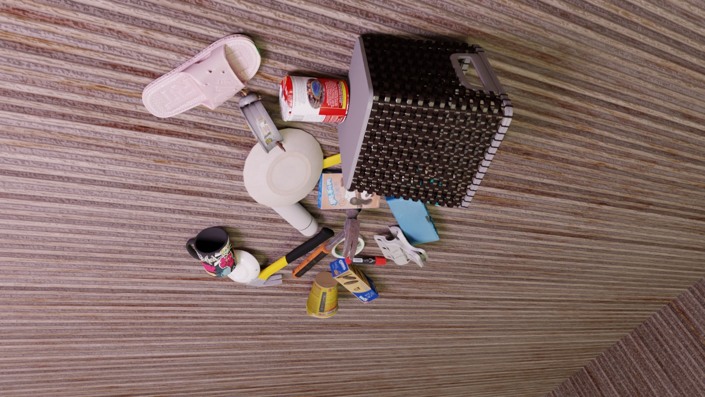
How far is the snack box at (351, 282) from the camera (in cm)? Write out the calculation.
Opposite edges: (334, 260), (373, 299)
Physical span ≈ 16.5 cm
Span in the image = √((373 - 334)² + (299 - 260)²) = 55 px
Focal length ≈ 510 px
Distance = focal length × physical span / span in the image = 510 × 16.5 / 55 = 153.0 cm
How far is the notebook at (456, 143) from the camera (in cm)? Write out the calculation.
Opposite edges: (399, 125), (509, 125)
Physical span ≈ 26.4 cm
Span in the image = 509 - 399 = 110 px
Distance = focal length × physical span / span in the image = 510 × 26.4 / 110 = 122.4 cm
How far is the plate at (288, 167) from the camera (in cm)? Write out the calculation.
Opposite edges: (243, 168), (322, 168)
Physical span ≈ 17.3 cm
Span in the image = 322 - 243 = 79 px
Distance = focal length × physical span / span in the image = 510 × 17.3 / 79 = 111.7 cm
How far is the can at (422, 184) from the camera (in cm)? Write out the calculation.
Opposite edges: (385, 194), (459, 204)
Physical span ≈ 18.0 cm
Span in the image = √((459 - 385)² + (204 - 194)²) = 75 px
Distance = focal length × physical span / span in the image = 510 × 18.0 / 75 = 122.4 cm
